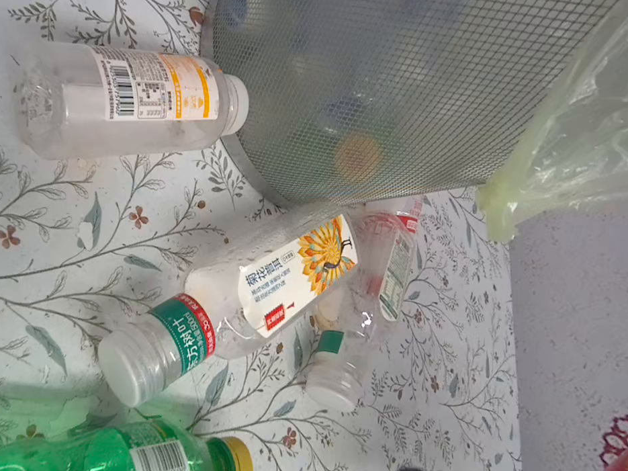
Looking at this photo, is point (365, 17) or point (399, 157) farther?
point (399, 157)

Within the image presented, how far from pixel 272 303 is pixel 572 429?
667mm

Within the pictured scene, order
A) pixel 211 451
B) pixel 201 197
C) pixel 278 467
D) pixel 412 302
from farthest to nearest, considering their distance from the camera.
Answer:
pixel 412 302 → pixel 278 467 → pixel 201 197 → pixel 211 451

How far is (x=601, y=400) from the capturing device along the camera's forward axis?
77.9cm

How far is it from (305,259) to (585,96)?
160 mm

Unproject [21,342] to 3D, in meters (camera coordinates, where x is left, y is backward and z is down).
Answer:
(0.155, -0.210, 0.054)

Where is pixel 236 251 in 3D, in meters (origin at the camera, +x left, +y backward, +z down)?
(0.051, -0.289, 0.010)

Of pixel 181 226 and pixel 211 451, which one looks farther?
pixel 181 226

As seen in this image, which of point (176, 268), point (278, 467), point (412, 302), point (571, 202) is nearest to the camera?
point (571, 202)

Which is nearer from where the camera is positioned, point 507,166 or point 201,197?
point 507,166

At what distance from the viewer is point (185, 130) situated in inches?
10.49

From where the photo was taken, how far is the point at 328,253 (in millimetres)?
333

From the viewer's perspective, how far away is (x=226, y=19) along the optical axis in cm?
33.5

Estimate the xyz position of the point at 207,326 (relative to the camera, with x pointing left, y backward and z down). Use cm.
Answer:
(6.3, -25.5, 5.0)

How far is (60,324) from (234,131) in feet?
0.559

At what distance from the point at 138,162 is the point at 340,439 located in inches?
11.40

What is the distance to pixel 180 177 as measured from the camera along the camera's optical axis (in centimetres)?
31.7

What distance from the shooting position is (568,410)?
79.3 cm

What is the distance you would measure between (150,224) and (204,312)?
2.94 inches

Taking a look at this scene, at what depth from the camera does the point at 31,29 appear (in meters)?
0.239

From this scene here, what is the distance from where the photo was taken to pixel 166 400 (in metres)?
0.280

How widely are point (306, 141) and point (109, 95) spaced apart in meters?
0.147

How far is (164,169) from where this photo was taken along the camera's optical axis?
30.5 cm
